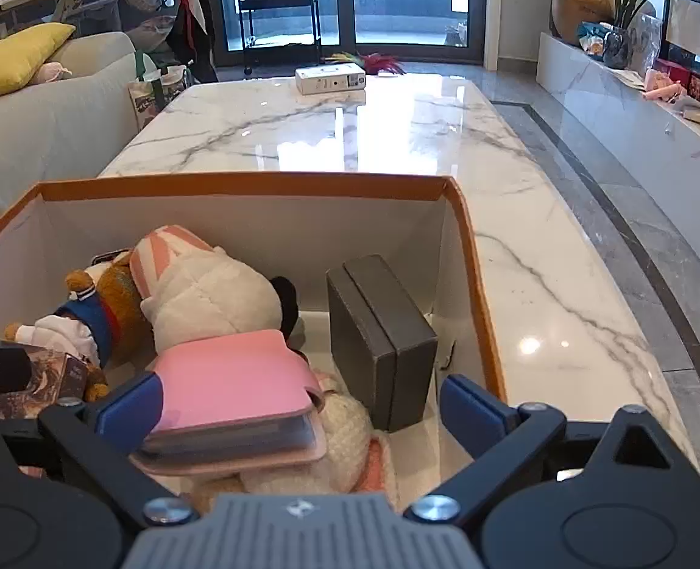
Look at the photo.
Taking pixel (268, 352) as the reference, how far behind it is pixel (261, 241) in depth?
8.2 cm.
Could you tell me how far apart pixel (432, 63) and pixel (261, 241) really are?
279.7 cm.
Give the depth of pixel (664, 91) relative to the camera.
116.4 cm.
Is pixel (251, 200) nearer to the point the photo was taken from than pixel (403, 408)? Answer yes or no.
No.
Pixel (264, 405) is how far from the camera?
16.1 cm.
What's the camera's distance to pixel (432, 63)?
264.3 cm.
